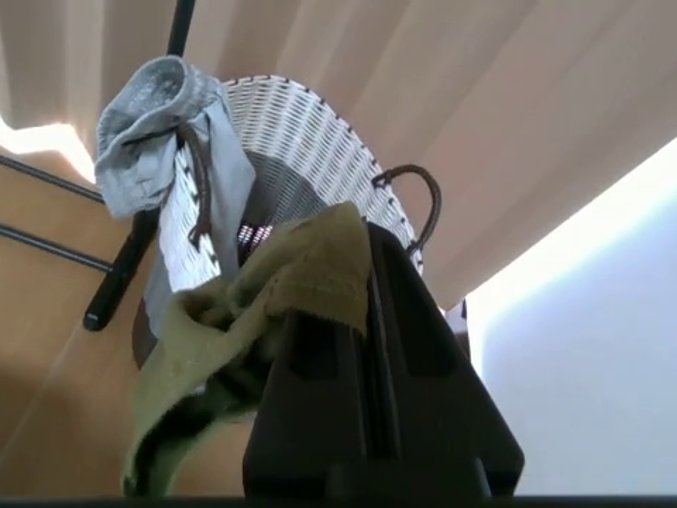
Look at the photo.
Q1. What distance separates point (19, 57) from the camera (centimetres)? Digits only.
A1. 80.0

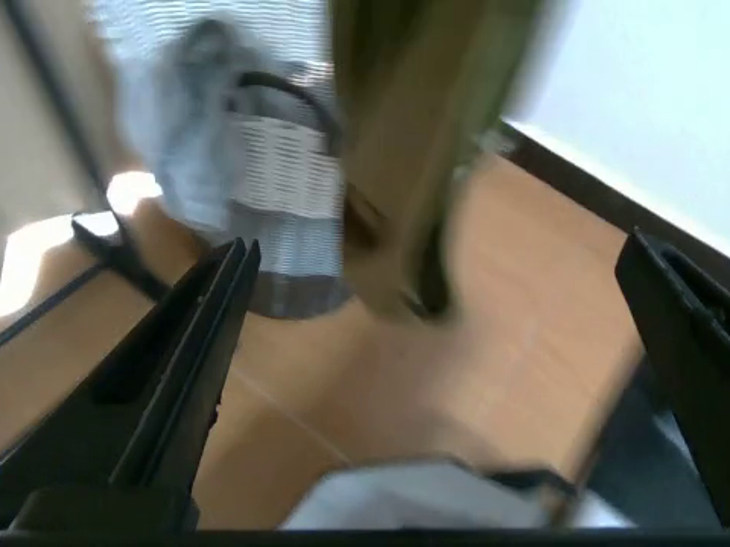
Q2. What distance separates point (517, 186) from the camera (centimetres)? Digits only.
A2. 117.2

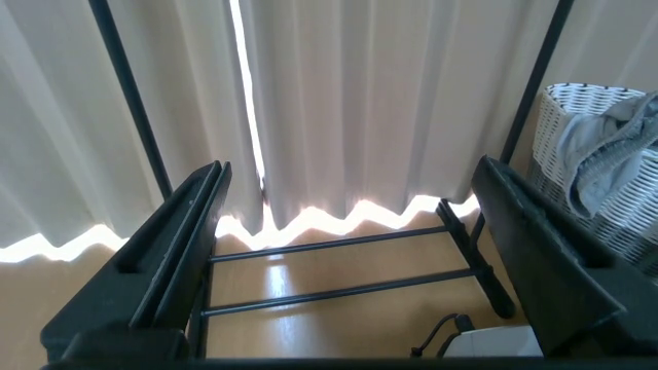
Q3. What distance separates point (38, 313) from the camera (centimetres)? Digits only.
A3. 84.0

